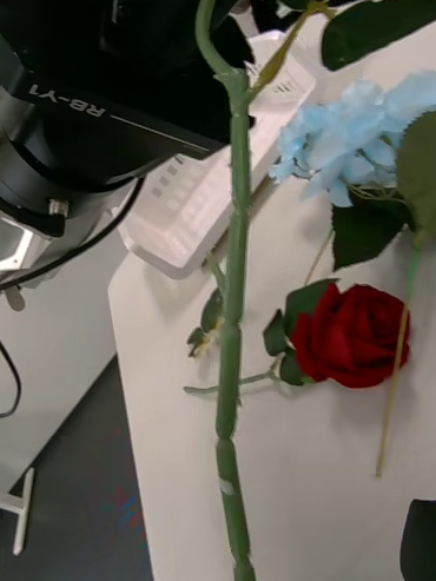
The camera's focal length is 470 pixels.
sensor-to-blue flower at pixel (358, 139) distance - 343 mm
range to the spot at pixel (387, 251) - 427 mm
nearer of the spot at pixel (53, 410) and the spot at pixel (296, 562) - the spot at pixel (296, 562)
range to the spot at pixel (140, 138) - 200 mm
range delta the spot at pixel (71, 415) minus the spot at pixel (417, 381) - 2707 mm
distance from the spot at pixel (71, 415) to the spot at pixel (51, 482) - 452 mm
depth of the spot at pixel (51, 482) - 2730 mm
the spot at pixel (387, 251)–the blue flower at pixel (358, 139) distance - 123 mm
